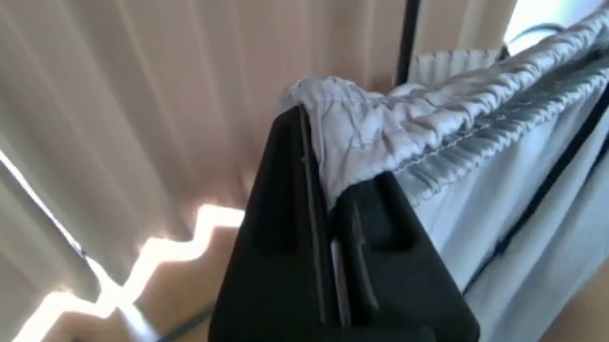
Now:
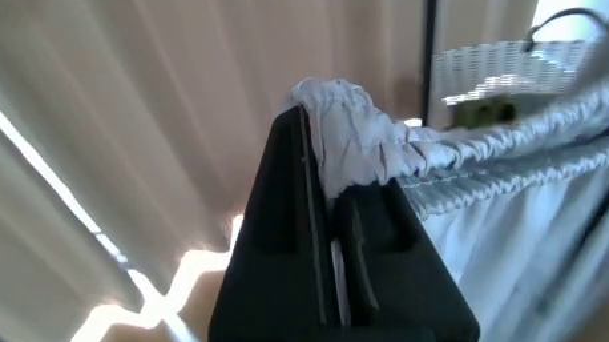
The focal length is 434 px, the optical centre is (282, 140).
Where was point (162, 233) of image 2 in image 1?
[124, 222]
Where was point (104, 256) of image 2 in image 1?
[62, 244]
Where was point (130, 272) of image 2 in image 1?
[88, 260]
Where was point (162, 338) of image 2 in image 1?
[117, 328]
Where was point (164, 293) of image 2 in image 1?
[121, 282]
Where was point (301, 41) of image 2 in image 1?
[278, 36]
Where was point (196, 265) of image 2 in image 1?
[155, 254]
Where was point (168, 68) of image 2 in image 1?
[139, 54]
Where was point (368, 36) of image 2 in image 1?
[347, 35]
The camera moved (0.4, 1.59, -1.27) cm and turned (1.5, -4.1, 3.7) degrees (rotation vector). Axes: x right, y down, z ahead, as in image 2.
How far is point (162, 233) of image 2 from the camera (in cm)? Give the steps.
Match in image 1: (124, 222)
Lens distortion: small
With the camera's turn undone = (124, 222) rotated by (-1.5, 4.1, -3.7) degrees = (163, 241)
Disparity in y = 241 - 233 = 8 px, too small to triangulate
Depth ≈ 103.2 cm
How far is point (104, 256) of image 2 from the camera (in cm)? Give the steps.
Match in image 1: (62, 244)
Lens distortion: small
With the camera's turn undone = (62, 244) rotated by (-1.5, 4.1, -3.7) degrees = (106, 265)
Disparity in y = 265 - 256 = 9 px, too small to triangulate
Depth ≈ 98.6 cm
